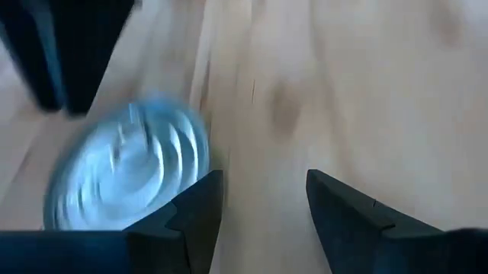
(1) Looking at the image, how far left or right of the fingertips is the silver-lidded tin at (136, 160)? Round it.
Solution: Left 7 centimeters
(2) How far does the arm still need to advance before the fingertips are even with the silver-lidded tin at (136, 160)? Round it.
Solution: 2 centimeters
